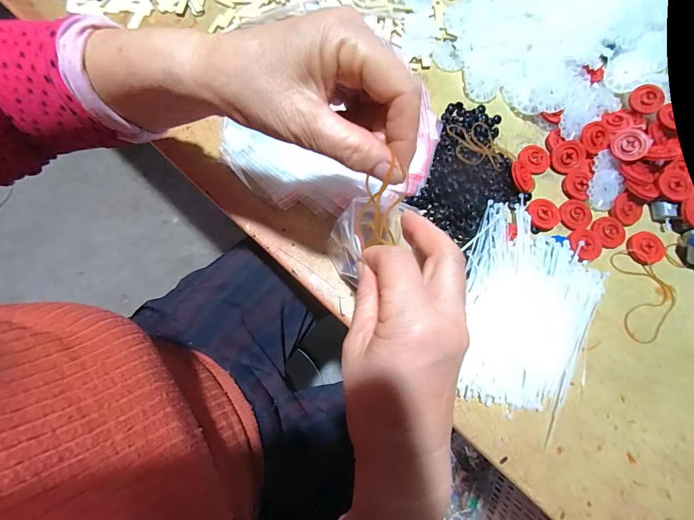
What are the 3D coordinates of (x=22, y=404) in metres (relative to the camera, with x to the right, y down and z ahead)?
(-0.171, 0.077, 0.174)

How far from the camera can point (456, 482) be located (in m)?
0.836

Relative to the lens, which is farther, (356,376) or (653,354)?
(653,354)

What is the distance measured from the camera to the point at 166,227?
42.36 inches

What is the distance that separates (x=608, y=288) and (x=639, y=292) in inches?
1.23

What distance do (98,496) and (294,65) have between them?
0.813 ft

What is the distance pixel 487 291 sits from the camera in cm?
30.8

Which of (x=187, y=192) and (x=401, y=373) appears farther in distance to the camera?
(x=187, y=192)

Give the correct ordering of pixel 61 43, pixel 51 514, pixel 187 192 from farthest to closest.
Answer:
1. pixel 187 192
2. pixel 61 43
3. pixel 51 514

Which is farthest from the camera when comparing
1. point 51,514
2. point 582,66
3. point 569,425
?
point 582,66

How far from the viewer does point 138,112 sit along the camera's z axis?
0.737 feet

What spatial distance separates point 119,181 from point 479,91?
3.869 feet

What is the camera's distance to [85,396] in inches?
7.95

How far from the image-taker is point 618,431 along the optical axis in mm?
287

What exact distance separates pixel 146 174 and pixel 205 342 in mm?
958

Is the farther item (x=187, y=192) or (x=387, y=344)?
(x=187, y=192)

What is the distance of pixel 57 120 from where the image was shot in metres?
0.237

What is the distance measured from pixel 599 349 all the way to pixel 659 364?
5.6 cm

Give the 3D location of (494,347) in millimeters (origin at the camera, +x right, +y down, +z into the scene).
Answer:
(133, 79, 298)

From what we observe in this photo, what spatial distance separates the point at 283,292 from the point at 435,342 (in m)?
0.286

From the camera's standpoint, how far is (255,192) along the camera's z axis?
0.341m

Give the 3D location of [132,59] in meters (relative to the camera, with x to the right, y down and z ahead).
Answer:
(-0.122, -0.113, 0.187)

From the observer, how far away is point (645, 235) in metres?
0.330
